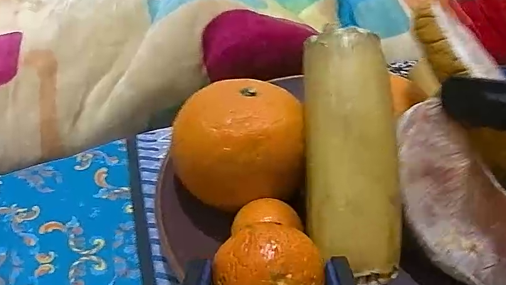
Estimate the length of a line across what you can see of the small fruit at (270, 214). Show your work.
Physical size ~ 2.4 cm
Endpoints: (234, 217), (296, 213)
Size in pixels = sqrt((296 - 234)**2 + (217 - 213)**2) = 62 px
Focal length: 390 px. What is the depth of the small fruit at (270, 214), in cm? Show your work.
Depth = focal length * physical size / size in pixels = 390 * 2.4 / 62 = 15.1 cm
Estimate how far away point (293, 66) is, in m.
0.393
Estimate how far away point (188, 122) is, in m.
0.159
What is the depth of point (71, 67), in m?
0.363
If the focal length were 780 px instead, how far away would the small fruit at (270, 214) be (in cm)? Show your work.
Depth = focal length * physical size / size in pixels = 780 * 2.4 / 62 = 30.2 cm
